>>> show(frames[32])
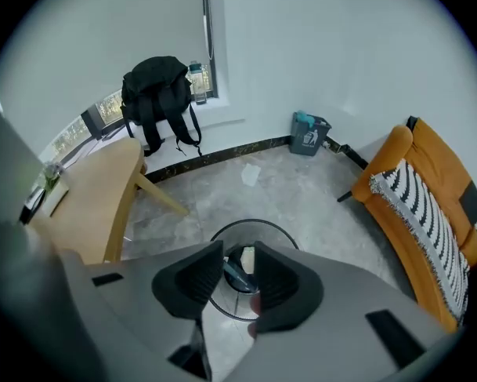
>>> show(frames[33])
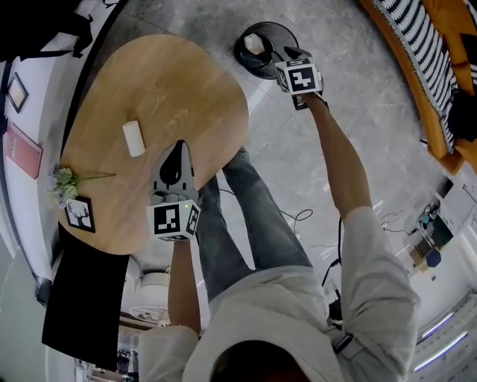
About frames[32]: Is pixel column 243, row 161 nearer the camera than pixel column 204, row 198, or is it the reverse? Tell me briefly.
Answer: The closer one is pixel column 204, row 198.
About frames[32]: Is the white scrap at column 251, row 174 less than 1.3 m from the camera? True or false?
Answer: True.
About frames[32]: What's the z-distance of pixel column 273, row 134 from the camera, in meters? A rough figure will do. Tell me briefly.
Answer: Maybe 0.83 m.
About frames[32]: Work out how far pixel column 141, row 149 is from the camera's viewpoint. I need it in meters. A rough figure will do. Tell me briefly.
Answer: Approximately 0.20 m.
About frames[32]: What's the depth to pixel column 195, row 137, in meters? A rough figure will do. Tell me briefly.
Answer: Pixel column 195, row 137 sits about 0.62 m away.
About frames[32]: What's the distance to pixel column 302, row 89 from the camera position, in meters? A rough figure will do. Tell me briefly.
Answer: It's about 0.60 m away.
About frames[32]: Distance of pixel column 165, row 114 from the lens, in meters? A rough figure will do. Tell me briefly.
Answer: Estimated at 0.45 m.
